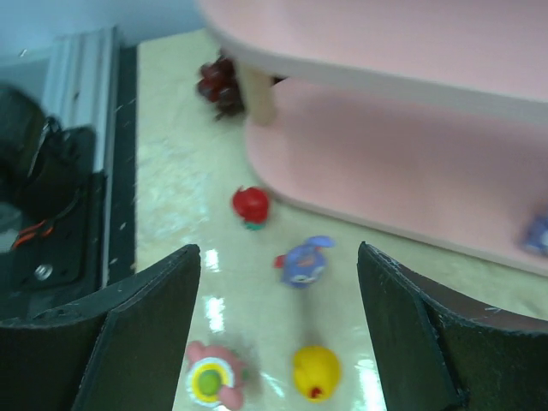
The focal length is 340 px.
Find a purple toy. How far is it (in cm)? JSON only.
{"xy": [304, 261], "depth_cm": 26.6}
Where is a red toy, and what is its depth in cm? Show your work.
Position in the image: (251, 205)
Endpoints: (233, 208), (270, 208)
Apparent size = 270 − 233 = 37 px
True size ≈ 3.4 cm
Depth = focal length × true size / apparent size = 340 × 3.4 / 37 = 31.2 cm
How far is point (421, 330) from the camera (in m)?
0.081
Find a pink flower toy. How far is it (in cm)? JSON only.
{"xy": [211, 381], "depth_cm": 23.2}
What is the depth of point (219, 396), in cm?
23.2
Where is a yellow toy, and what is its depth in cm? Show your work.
Position in the image: (314, 372)
Endpoints: (293, 374), (340, 374)
Apparent size = 340 − 293 = 47 px
True size ≈ 3.4 cm
Depth = focal length × true size / apparent size = 340 × 3.4 / 47 = 24.6 cm
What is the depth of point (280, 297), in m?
0.310
